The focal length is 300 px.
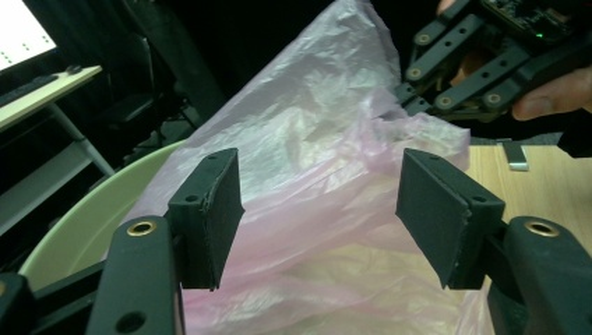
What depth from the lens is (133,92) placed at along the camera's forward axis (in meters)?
2.11

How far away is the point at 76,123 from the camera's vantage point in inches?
73.80

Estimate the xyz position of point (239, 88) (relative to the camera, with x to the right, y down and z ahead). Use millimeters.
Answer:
(-276, -386, 1476)

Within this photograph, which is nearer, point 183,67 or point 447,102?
point 447,102

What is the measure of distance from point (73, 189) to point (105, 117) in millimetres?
519

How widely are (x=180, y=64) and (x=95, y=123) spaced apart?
34.79 inches

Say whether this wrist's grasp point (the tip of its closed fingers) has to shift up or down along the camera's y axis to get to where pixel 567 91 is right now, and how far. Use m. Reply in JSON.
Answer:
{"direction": "up", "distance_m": 0.047}

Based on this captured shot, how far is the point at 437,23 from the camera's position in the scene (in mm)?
175

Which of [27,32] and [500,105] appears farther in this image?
[27,32]

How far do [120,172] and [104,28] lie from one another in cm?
224.8

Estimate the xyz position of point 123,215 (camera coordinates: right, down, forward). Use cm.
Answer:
(-16.6, 4.6, 29.1)

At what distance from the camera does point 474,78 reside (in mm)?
161

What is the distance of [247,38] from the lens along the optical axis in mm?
1244

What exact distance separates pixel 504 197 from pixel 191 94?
136.2 centimetres

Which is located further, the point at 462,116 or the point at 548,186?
the point at 548,186

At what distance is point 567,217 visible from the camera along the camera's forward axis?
1.115 feet

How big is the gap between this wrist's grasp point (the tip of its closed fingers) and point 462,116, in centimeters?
10.5

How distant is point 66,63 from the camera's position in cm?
183.4

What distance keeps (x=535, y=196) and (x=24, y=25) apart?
83.29 inches

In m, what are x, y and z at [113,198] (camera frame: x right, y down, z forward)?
(-0.173, 0.030, 0.285)

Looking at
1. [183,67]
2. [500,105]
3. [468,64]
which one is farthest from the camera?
[183,67]

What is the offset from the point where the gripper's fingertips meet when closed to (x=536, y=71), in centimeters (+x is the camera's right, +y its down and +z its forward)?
(10.9, -5.5, 3.4)

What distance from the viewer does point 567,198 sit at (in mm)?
356

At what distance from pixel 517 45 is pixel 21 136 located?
2.15 meters

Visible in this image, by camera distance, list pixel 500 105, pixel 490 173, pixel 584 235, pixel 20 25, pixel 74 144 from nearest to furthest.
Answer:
1. pixel 500 105
2. pixel 584 235
3. pixel 490 173
4. pixel 20 25
5. pixel 74 144

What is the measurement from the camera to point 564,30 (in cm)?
14.7

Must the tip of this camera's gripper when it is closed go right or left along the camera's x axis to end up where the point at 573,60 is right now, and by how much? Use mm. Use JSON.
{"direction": "right", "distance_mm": 127}
